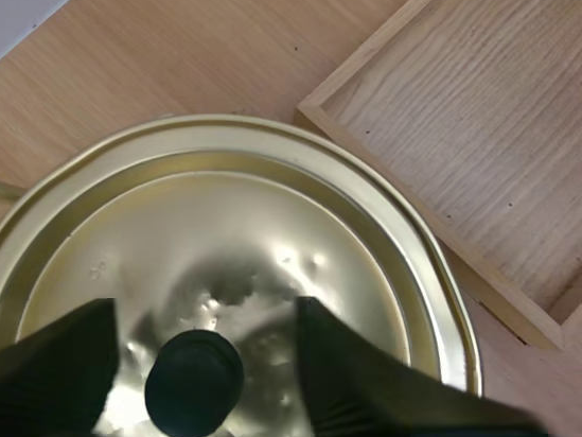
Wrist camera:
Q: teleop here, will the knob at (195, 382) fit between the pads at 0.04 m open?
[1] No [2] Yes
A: 2
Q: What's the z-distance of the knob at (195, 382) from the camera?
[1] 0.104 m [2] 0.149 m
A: 1
